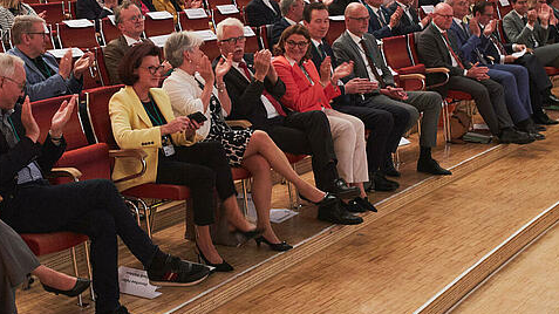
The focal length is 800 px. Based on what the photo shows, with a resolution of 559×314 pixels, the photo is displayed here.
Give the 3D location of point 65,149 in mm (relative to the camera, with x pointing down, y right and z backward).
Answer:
(-28, -813, -2999)

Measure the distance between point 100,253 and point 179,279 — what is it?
447 millimetres

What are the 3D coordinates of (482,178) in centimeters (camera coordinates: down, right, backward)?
(13, 123, -496)

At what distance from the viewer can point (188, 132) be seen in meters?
3.36

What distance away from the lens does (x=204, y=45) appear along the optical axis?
5100mm

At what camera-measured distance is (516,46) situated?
6331mm

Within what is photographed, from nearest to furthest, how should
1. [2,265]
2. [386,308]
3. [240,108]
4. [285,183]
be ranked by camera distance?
[2,265], [386,308], [240,108], [285,183]

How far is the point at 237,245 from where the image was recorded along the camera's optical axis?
3.63 meters

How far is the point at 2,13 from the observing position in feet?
15.9

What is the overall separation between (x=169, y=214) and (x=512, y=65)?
3248 mm

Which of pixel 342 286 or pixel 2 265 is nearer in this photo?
pixel 2 265

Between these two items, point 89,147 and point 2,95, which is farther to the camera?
point 89,147

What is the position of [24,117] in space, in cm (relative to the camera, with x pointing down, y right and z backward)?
(-14, -90, -277)

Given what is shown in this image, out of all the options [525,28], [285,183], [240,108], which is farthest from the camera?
[525,28]

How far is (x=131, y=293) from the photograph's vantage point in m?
3.07

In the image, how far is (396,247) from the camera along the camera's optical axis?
3.75 m

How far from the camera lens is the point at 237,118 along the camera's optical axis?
3957mm

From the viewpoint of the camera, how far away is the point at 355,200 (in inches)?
164

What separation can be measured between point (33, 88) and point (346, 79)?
6.32ft

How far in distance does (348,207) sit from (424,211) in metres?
0.45

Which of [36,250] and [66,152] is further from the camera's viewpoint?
[66,152]

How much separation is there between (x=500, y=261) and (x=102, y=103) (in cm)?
194

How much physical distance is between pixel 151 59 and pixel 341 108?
1.54 metres
